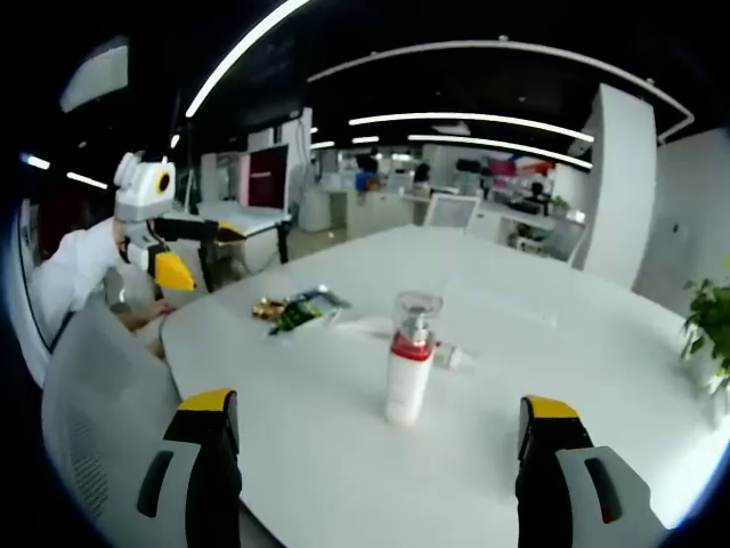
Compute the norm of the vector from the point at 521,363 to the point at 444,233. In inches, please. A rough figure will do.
around 35 inches
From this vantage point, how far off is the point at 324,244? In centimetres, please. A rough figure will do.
around 316 centimetres
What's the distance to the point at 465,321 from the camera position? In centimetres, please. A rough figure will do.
around 47 centimetres
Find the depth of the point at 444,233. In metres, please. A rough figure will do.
around 1.13 metres
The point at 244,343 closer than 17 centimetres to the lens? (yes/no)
no
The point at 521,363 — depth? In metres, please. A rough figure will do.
around 0.35 metres
